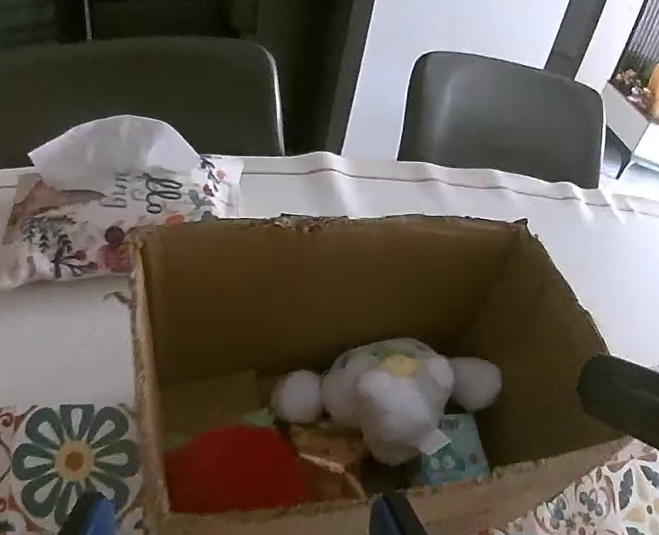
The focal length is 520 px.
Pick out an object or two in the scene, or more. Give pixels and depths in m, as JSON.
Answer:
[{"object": "open cardboard box", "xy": [316, 270], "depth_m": 0.290}, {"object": "floral tissue pouch", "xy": [114, 203], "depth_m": 0.383}, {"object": "white plush bunny", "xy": [388, 393], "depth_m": 0.281}, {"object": "teal packet", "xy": [451, 456], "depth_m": 0.311}]

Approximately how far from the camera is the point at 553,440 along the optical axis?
0.926ft

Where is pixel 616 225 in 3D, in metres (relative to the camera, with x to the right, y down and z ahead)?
(0.404, -0.077, 0.650)

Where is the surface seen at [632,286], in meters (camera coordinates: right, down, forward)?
(0.375, 0.005, 0.563)

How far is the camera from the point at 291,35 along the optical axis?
148.5 cm

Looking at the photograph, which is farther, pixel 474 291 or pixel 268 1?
pixel 268 1

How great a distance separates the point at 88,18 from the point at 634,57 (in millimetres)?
2568

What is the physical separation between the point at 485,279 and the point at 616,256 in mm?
376

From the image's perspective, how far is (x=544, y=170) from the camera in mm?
720

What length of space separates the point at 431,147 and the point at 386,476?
0.46 metres

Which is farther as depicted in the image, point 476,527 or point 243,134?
point 243,134

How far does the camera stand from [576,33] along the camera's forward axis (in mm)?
2547

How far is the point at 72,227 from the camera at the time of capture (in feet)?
1.21

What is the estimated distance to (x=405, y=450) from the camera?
0.933ft

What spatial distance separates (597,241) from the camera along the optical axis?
0.61 metres

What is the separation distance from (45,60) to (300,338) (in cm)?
40.6

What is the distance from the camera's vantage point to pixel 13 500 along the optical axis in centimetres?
26.5

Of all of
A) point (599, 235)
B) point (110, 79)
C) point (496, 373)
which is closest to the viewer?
point (496, 373)
